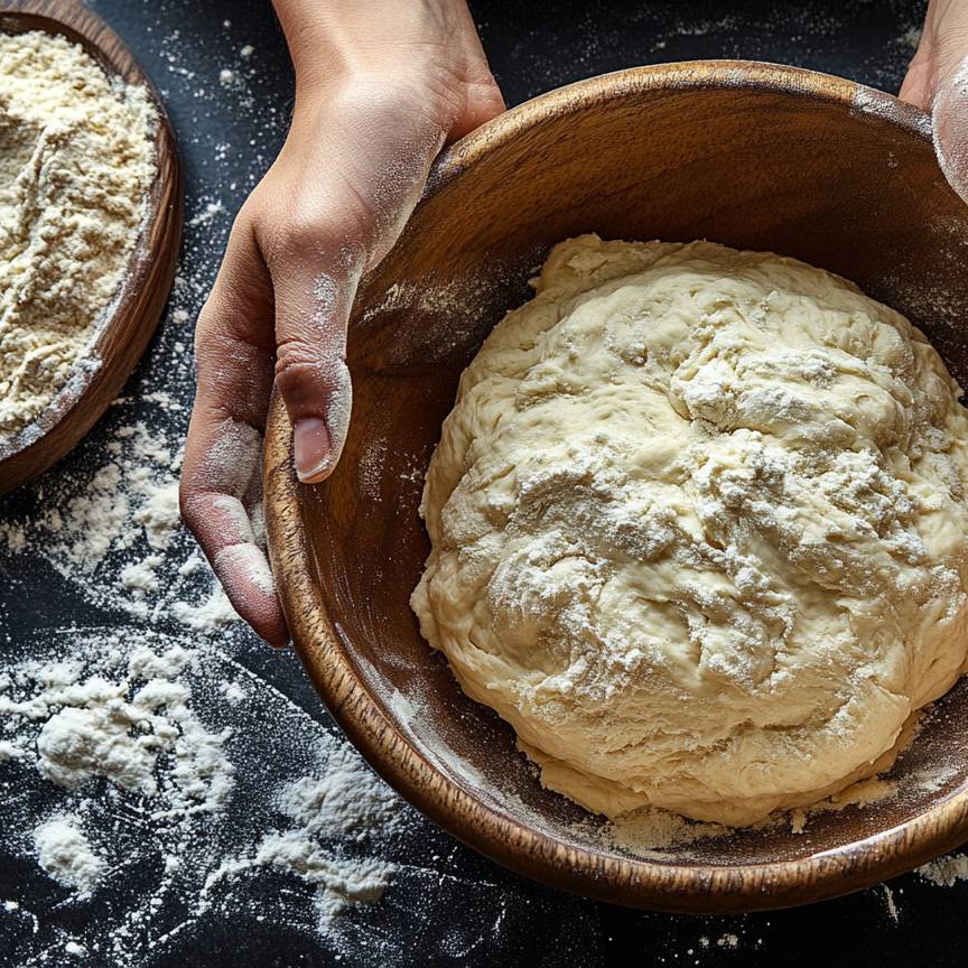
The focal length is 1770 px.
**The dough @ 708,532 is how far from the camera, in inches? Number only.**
19.5

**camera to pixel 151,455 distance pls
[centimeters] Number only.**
59.2

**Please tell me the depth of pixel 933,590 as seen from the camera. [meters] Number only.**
0.505

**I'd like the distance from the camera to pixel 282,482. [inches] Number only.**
19.0

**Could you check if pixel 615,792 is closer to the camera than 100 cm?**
yes

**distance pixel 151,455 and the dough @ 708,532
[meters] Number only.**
0.211

